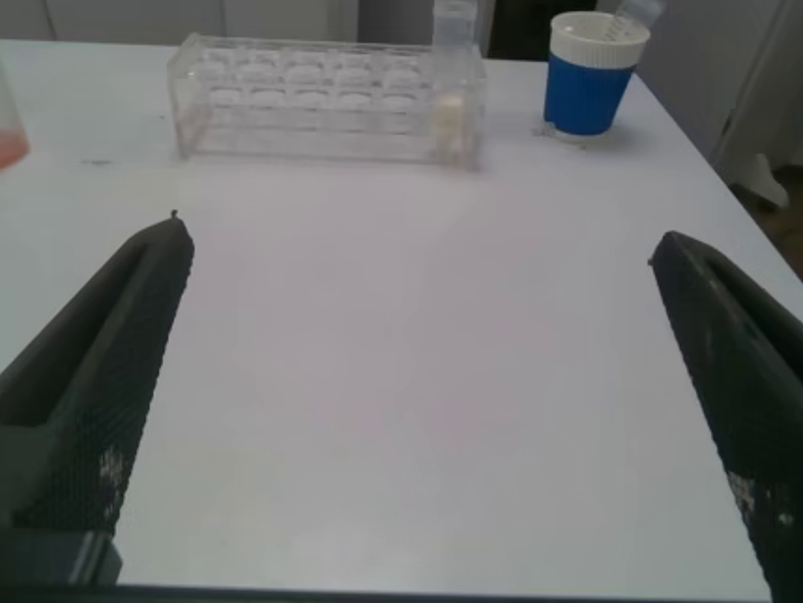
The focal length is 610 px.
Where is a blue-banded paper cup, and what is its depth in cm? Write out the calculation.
Position in the image: (598, 47)
Edges: (591, 135), (601, 13)
Apparent size = sqrt((601 - 591)^2 + (135 - 13)^2) = 122 px
Actual size: about 10.2 cm
Distance = focal length * actual size / apparent size = 610 * 10.2 / 122 = 51.0 cm
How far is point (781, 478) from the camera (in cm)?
8.3
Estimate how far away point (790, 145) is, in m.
1.778
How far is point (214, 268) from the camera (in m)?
0.381
